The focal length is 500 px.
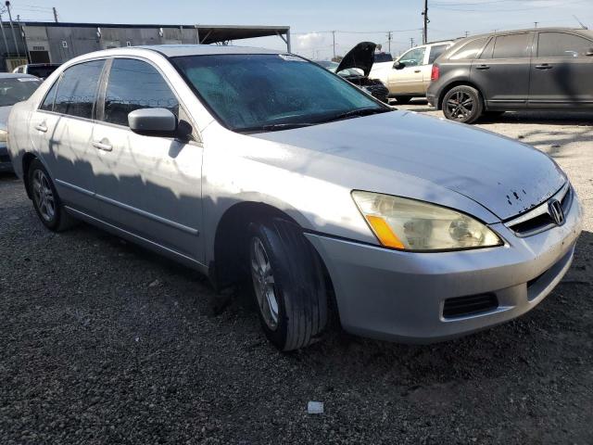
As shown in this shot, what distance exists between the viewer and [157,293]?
332 cm

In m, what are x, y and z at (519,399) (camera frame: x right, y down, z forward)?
(0.94, 0.75, 2.13)

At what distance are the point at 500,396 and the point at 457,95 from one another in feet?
27.0

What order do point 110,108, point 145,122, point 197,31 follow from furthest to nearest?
point 197,31
point 110,108
point 145,122

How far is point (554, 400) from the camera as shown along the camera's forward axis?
6.90ft

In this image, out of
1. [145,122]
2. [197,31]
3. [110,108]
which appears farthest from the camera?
[197,31]

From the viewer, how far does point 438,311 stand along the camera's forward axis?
6.54ft

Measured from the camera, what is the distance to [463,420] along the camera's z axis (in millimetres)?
2037

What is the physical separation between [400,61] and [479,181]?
41.0 ft

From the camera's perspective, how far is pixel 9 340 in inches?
110

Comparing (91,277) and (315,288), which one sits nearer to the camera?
(315,288)

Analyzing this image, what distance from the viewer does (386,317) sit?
2.07m

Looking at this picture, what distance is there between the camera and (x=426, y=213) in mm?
2006

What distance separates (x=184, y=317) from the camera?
299 cm

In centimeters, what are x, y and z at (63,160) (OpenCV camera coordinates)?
(-183, -48, 396)

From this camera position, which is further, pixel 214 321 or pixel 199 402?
pixel 214 321

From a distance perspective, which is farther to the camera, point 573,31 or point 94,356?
point 573,31

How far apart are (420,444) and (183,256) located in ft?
5.50

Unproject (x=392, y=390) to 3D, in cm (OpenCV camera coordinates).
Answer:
(43, 75, 225)

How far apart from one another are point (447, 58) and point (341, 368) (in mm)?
8461

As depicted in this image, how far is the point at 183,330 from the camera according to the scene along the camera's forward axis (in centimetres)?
285

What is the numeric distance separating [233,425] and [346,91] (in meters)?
2.37

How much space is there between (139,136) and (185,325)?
1186mm
